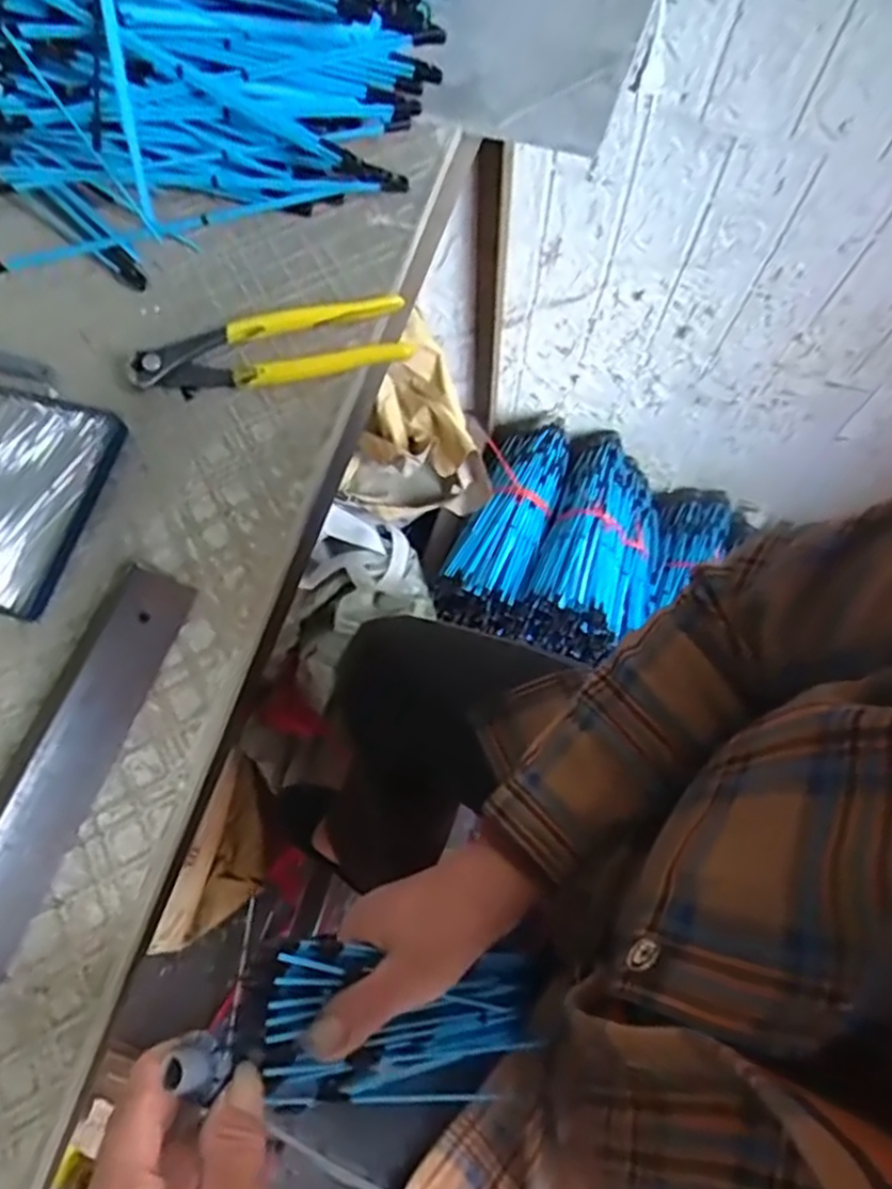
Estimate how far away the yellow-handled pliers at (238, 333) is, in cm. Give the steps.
Edges: (137, 388), (408, 343)
True size across the view ≈ 16.7 cm
Size in the image = √((408 − 137)² + (388 − 343)²) = 275 px
Focal length ≈ 730 px
Distance from the camera = focal length × true size ÷ size in the image = 730 × 16.7 ÷ 275 = 44.3 cm
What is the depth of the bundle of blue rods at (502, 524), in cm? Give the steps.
Edges: (549, 422), (485, 631)
True size across the view ≈ 32.5 cm
Size in the image = √((549 − 485)² + (631 − 422)²) = 219 px
Distance from the camera = focal length × true size ÷ size in the image = 730 × 32.5 ÷ 219 = 108.3 cm
